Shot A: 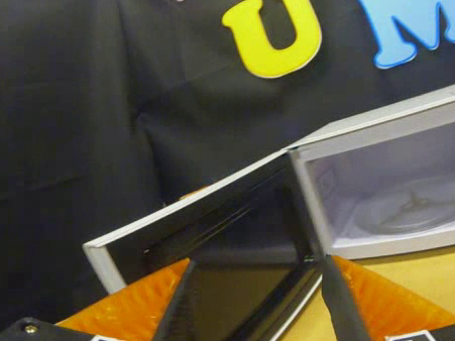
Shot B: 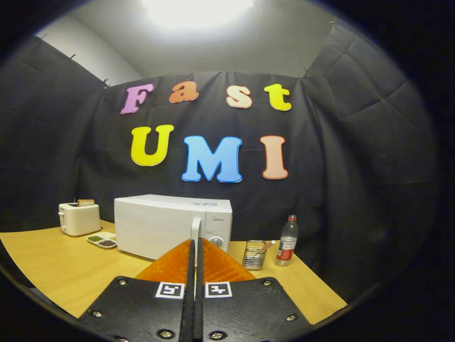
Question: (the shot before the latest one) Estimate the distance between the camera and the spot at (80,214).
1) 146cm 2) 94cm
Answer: 2

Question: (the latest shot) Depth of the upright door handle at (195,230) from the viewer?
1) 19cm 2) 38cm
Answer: 2

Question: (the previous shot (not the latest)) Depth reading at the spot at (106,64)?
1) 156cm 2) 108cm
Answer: 2

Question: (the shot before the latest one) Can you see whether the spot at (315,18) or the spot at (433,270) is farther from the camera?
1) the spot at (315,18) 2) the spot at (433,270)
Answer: 1

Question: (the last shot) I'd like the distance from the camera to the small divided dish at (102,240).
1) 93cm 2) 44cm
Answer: 2

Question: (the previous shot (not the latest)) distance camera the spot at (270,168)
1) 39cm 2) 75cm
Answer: 1

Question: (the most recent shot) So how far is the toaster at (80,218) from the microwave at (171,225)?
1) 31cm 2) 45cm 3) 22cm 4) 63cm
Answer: 2

